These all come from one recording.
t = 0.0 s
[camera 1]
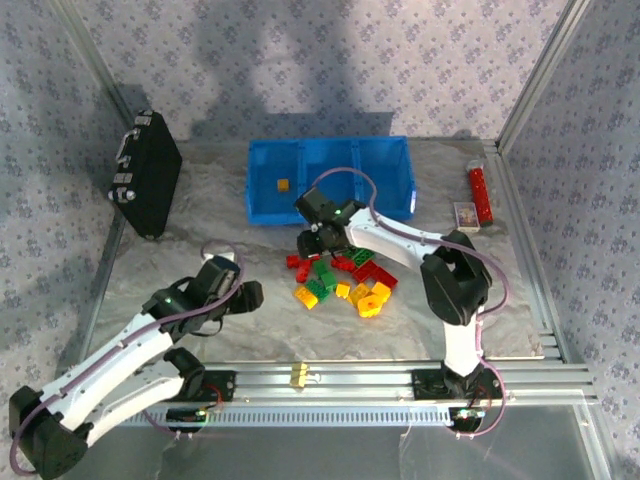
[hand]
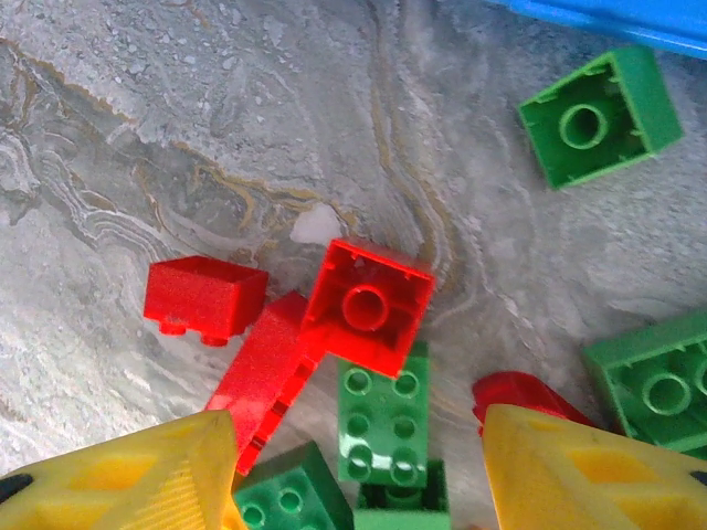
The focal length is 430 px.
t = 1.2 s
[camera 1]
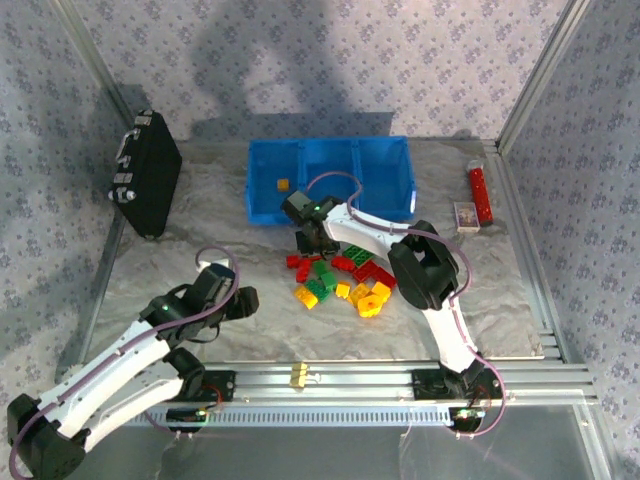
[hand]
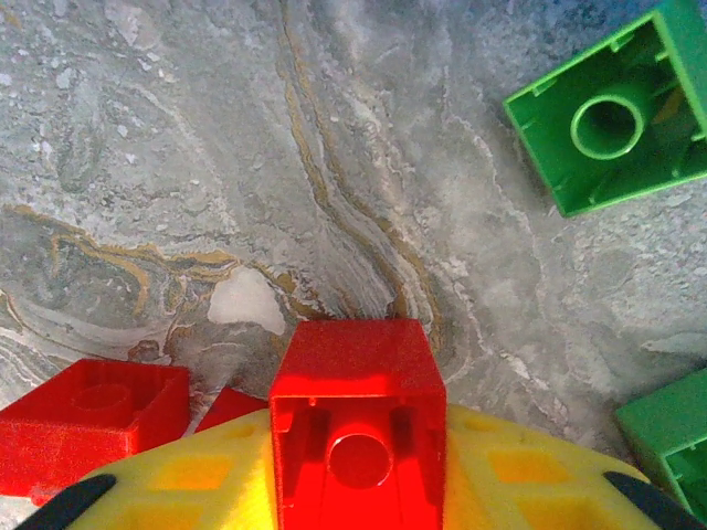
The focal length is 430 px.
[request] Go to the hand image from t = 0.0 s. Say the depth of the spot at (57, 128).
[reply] 6.9 inches
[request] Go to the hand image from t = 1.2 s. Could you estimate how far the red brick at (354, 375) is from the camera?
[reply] 3.3 inches
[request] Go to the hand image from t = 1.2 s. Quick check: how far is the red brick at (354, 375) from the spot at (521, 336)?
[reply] 2.2 inches
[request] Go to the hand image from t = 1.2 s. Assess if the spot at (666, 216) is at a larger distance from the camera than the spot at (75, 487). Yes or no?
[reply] yes
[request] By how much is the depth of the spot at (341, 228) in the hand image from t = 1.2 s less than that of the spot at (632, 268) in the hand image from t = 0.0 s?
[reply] 1.5 inches
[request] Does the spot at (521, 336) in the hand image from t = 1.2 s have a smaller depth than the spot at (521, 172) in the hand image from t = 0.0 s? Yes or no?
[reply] yes
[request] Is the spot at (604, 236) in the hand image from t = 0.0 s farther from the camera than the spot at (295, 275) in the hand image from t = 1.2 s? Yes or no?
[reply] yes
